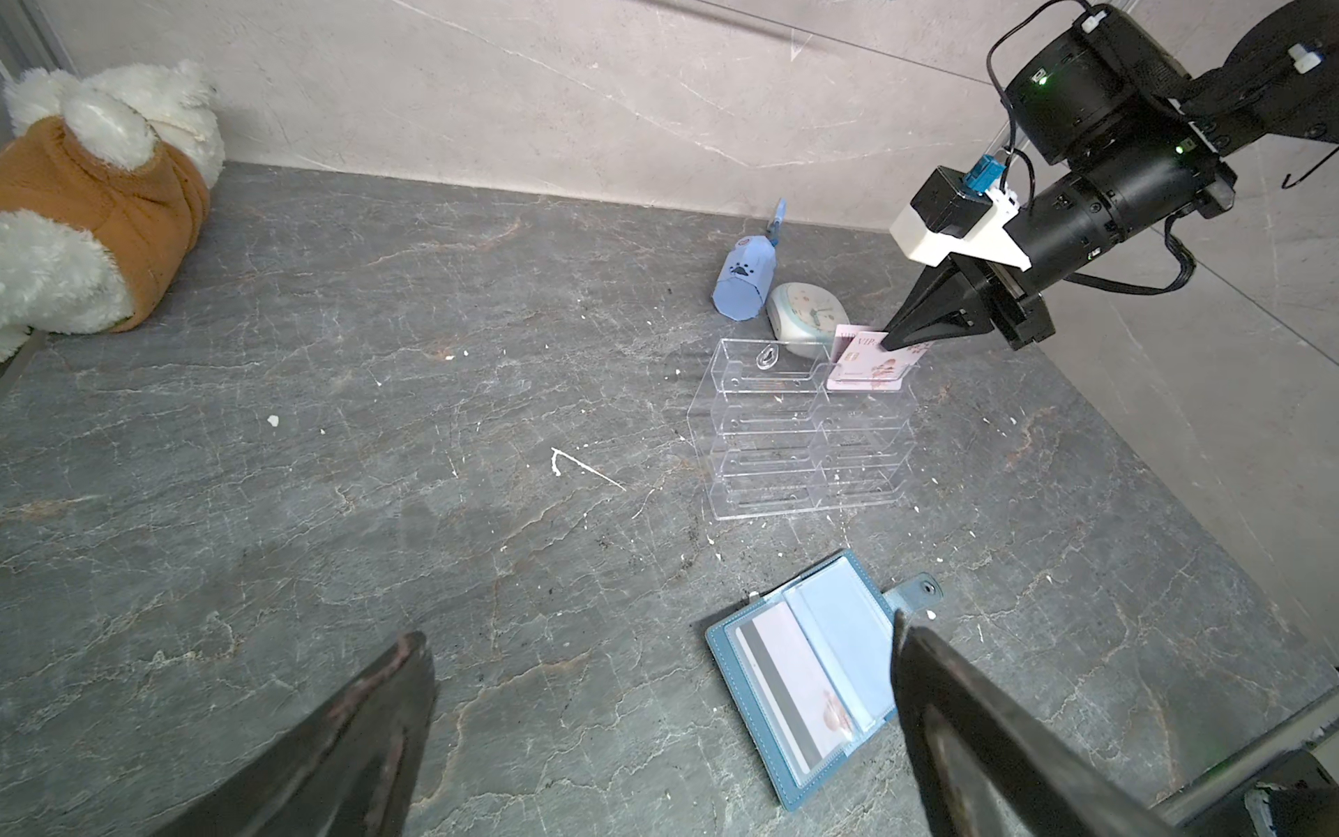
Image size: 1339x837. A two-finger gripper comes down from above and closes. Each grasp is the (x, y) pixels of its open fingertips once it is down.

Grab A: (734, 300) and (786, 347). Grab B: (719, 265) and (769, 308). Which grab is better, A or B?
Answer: B

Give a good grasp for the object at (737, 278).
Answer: [[716, 264], [774, 292]]

